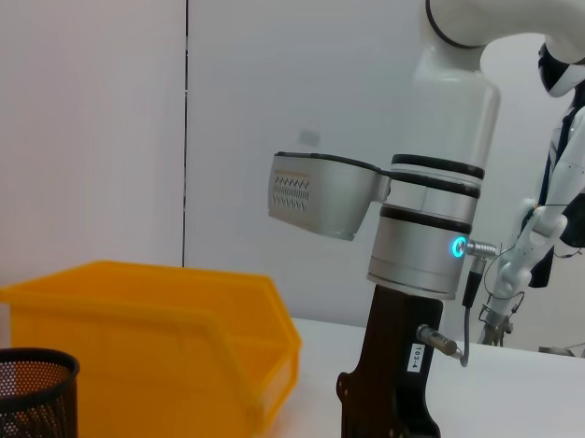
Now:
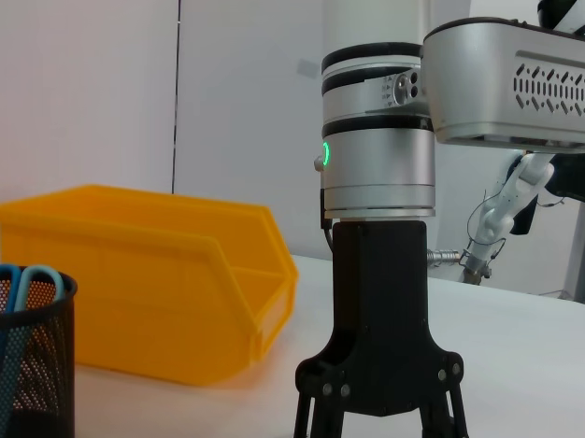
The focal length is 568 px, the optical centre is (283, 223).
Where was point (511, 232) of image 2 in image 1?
[530, 285]
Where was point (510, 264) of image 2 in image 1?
[532, 317]
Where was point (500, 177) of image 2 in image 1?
[515, 230]
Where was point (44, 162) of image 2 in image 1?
[56, 240]
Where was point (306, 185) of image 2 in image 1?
[312, 249]
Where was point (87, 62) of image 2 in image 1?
[98, 143]
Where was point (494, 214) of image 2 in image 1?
[511, 267]
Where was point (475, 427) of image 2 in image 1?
out of view
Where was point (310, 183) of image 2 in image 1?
[317, 247]
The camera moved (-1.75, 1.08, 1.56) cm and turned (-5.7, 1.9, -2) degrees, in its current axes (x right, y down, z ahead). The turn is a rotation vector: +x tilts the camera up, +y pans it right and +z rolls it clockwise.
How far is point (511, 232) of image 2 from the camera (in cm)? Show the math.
In image 1: (530, 285)
Lens distortion: small
Without the rotation = (530, 285) rotated by (5.7, -1.9, 2) degrees = (505, 236)
Shift in x = 505 - 511 = -6 px, too small to triangulate
Depth ≈ 191.5 cm
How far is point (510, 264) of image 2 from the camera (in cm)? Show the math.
In image 1: (532, 317)
Lens distortion: small
Without the rotation = (532, 317) rotated by (5.7, -1.9, 2) degrees = (505, 267)
Shift in x = 505 - 510 = -5 px, too small to triangulate
Depth ≈ 233.5 cm
